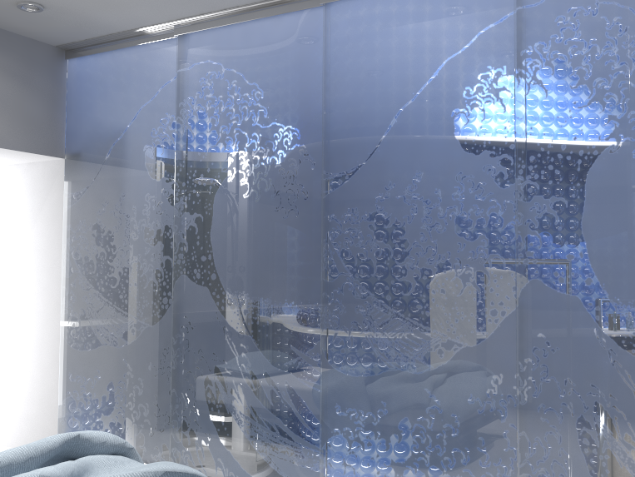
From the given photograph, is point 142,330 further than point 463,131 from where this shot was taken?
Yes

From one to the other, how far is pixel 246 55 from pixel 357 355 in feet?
5.97

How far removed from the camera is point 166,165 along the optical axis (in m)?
4.57

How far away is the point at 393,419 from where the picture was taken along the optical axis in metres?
3.62

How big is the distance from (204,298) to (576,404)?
7.12ft

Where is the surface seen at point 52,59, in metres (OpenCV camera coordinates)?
(-1.77, -1.20, 5.03)

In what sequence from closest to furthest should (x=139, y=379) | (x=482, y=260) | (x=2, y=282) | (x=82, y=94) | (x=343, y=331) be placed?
(x=482, y=260), (x=343, y=331), (x=139, y=379), (x=82, y=94), (x=2, y=282)

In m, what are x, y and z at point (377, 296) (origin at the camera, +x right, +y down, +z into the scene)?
(0.30, 0.29, 3.69)

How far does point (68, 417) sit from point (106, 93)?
214 cm

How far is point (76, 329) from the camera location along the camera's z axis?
16.2 feet

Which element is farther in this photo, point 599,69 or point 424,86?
point 424,86

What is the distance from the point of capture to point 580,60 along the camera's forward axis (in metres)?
3.17

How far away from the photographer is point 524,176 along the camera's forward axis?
329cm

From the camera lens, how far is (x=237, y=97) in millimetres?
4259

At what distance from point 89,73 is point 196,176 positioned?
1.23 m

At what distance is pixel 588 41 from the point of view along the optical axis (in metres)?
3.16

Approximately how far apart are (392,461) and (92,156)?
9.15 ft

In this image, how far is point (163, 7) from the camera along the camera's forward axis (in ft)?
13.9

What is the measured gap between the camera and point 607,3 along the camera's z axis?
3120mm

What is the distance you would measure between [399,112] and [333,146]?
41cm

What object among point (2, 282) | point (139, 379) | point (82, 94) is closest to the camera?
point (139, 379)

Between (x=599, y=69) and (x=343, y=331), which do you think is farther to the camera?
(x=343, y=331)

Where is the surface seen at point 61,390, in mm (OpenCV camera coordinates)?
(-1700, 1006, 4999)
